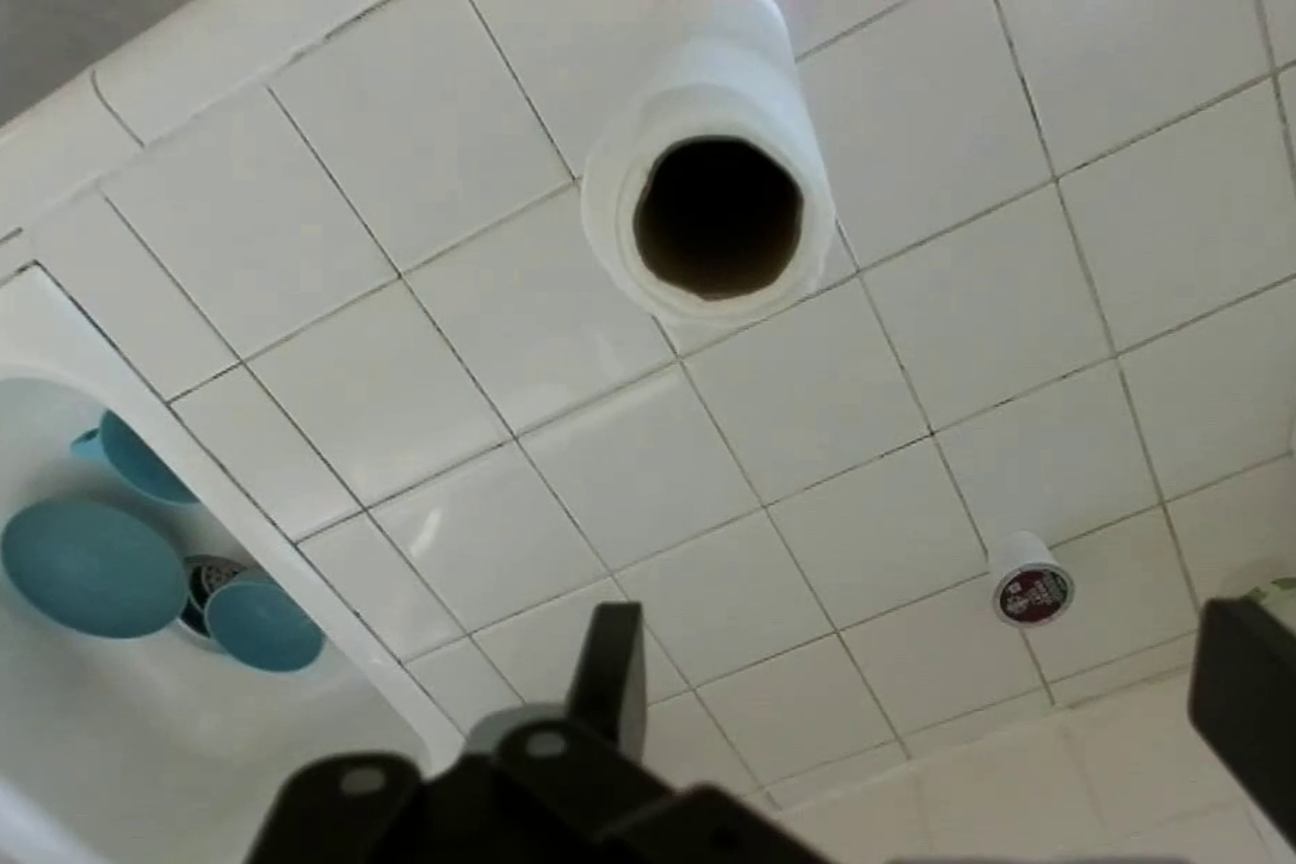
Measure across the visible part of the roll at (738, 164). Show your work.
Physical size ≈ 6.1 cm
Opposite edges: (585, 164), (824, 164)
Size in pixels = 824 − 585 = 239 px
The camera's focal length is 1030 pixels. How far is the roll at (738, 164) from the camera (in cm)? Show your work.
Distance from the camera = focal length × physical size / size in pixels = 1030 × 6.1 / 239 = 26.3 cm
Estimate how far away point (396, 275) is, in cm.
56.4
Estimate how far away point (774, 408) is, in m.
0.609
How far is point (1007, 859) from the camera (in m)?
0.660
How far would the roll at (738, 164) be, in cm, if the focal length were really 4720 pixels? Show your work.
Distance from the camera = focal length × physical size / size in pixels = 4720 × 6.1 / 239 = 120.5 cm
